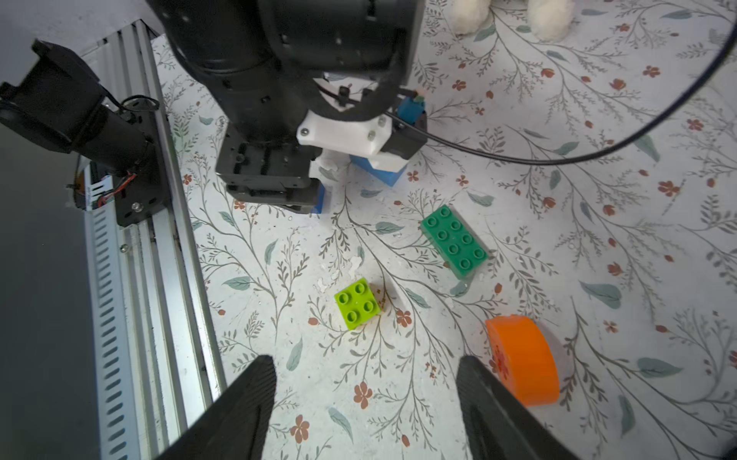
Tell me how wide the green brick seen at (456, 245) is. 1.3 inches
